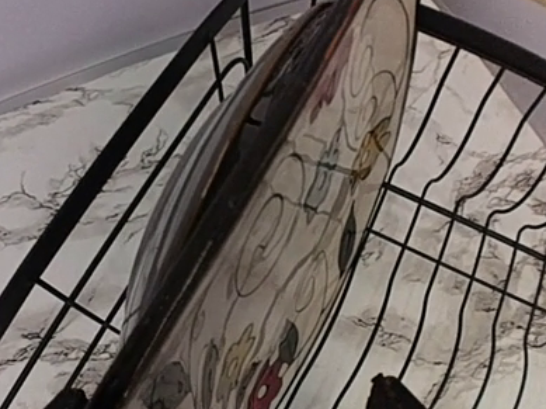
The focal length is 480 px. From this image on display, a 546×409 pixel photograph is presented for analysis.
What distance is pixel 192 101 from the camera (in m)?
0.371

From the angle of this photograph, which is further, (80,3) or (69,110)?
(69,110)

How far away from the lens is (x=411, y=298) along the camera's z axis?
0.319m

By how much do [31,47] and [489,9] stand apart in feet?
1.396

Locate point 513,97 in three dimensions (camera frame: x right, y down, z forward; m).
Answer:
(0.218, -0.091, 0.393)

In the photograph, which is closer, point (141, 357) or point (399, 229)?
point (141, 357)

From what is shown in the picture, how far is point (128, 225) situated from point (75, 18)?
6.80 inches

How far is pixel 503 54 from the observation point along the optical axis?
213mm

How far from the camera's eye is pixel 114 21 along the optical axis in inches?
14.39

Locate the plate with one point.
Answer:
[301, 212]

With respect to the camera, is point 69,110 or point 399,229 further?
point 69,110

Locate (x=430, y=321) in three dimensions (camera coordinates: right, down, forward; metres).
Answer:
(0.108, 0.080, 0.314)

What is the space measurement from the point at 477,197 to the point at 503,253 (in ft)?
0.157

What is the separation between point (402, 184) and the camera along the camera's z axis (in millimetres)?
354

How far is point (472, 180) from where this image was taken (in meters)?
0.360

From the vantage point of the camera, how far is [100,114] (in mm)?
363

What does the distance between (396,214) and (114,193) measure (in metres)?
0.204

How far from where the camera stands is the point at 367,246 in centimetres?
33.2
